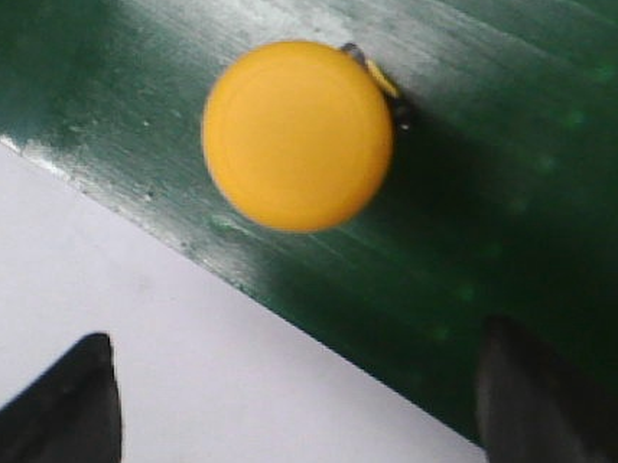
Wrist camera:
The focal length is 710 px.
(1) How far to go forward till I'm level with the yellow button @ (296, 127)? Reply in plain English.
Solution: Looking down the gripper's axis, the fingertips are behind the yellow button @ (296, 127) by 1.4 in.
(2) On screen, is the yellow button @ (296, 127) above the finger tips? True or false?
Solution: True.
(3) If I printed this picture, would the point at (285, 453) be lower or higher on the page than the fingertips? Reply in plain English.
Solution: In the picture, the point at (285, 453) appears lower than the fingertips.
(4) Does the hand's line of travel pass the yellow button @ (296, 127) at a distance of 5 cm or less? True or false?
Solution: true
